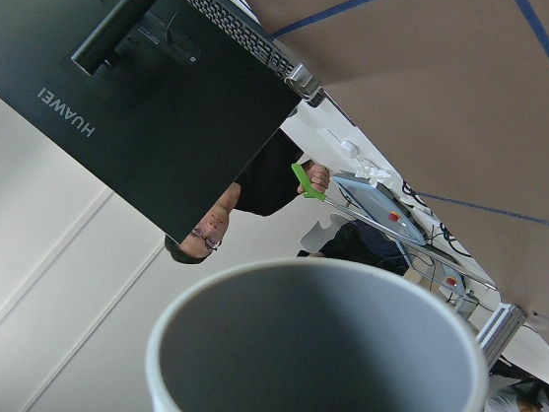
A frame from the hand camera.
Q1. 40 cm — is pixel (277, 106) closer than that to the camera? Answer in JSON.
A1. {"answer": false}

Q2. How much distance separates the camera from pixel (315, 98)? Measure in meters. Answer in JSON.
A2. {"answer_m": 1.039}

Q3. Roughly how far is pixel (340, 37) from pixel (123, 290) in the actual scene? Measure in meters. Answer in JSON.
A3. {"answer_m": 2.252}

